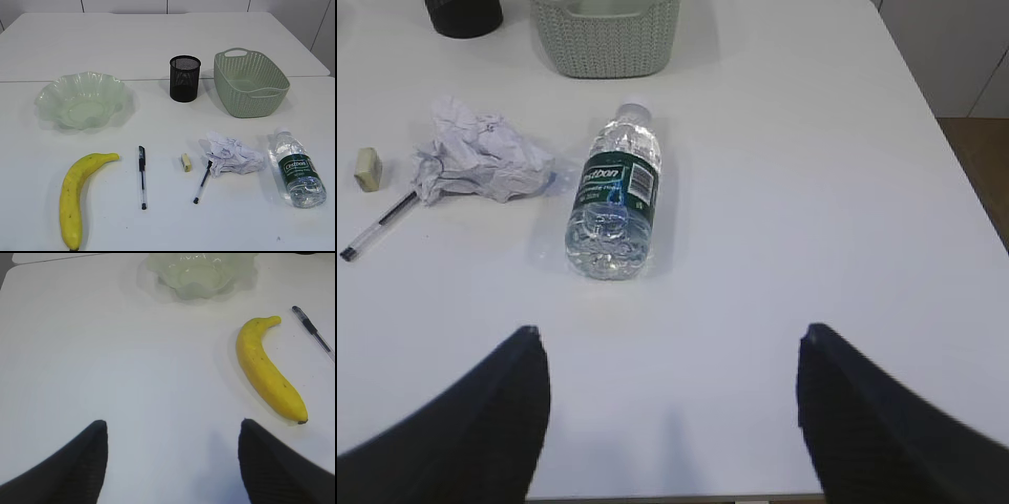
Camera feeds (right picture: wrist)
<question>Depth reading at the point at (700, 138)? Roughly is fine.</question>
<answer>~20 in</answer>
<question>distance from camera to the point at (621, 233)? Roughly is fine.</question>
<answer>~14 in</answer>
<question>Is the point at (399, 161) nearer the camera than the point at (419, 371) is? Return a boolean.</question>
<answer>False</answer>
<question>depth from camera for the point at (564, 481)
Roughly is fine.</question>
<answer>~12 in</answer>
